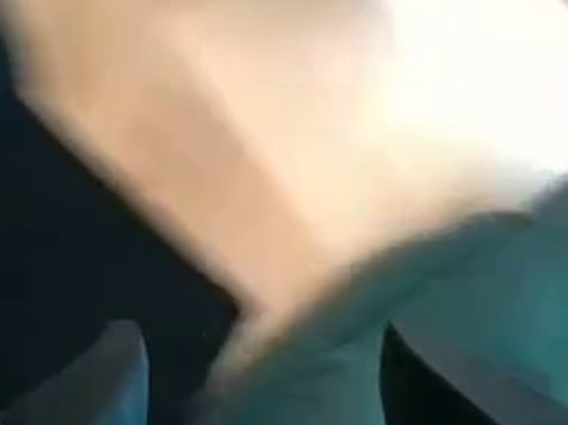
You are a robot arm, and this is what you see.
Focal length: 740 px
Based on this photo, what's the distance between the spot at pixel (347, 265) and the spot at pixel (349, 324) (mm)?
approximately 36 mm
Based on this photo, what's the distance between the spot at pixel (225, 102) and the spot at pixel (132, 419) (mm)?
approximately 162 mm
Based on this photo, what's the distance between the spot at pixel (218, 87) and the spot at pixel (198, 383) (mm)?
approximately 93 mm
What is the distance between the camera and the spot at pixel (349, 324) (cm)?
approximately 21.6 cm
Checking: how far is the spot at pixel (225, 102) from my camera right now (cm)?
approximately 23.4 cm
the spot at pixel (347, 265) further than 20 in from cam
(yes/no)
no
